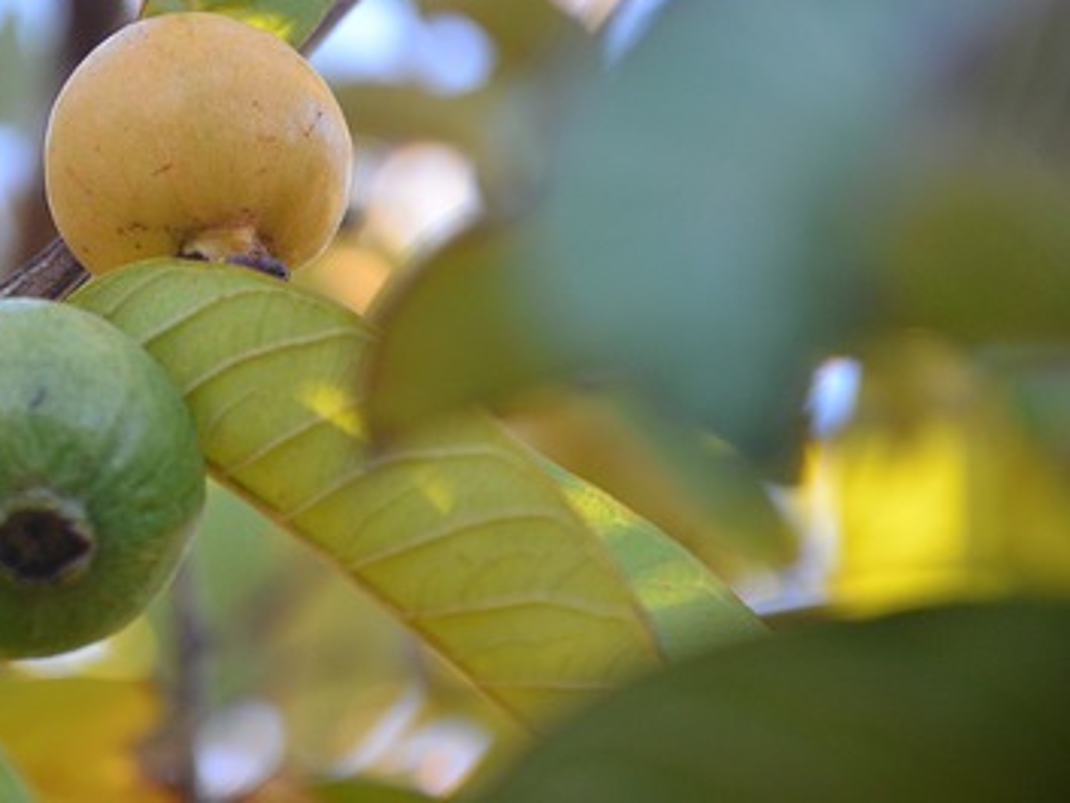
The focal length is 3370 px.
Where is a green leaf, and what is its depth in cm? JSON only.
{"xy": [395, 504], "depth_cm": 38.1}
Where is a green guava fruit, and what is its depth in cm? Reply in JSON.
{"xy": [22, 480], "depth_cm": 37.0}
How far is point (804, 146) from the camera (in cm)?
27.2
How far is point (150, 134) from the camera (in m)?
0.414
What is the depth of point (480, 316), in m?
0.295
